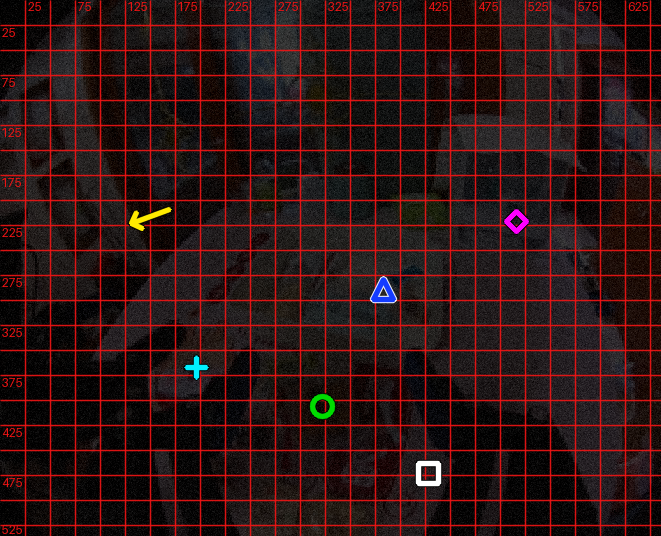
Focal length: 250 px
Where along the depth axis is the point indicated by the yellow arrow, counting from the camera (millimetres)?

Estimated at 1151 millimetres.

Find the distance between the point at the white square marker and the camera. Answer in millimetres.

The camera is 232 millimetres from the point at the white square marker.

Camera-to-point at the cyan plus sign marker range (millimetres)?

Its depth is about 388 millimetres.

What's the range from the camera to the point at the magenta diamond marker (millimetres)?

Roughly 404 millimetres from the viewpoint.

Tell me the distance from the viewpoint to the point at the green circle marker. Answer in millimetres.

That's 284 millimetres.

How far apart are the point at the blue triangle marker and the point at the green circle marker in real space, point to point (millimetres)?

Best guess: 256 millimetres.

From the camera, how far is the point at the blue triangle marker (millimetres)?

It's roughly 467 millimetres from the lens.

